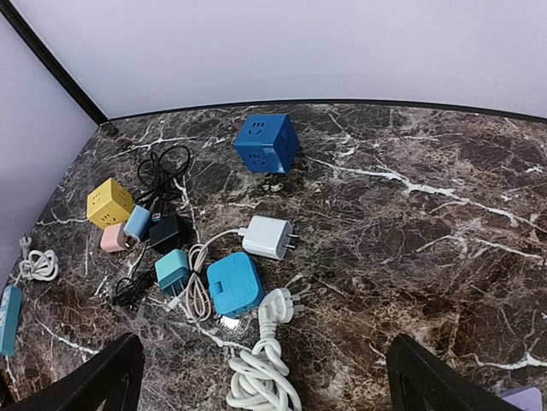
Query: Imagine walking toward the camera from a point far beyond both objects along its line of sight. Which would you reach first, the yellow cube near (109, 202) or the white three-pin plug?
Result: the yellow cube
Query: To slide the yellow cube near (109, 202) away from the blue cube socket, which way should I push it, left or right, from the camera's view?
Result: left
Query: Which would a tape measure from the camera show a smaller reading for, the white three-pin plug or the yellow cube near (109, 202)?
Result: the white three-pin plug
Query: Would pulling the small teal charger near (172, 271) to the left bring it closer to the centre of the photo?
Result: no
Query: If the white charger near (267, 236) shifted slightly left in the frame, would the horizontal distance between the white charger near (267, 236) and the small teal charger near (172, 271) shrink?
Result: yes
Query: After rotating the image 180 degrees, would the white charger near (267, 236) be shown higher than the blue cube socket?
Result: yes
